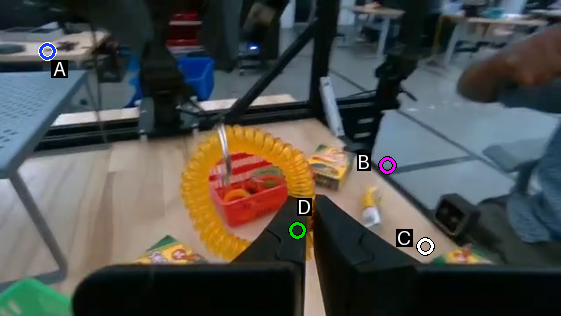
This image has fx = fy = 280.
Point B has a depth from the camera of 2146 mm.
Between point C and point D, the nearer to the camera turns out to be point D.
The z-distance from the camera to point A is 1424 mm.
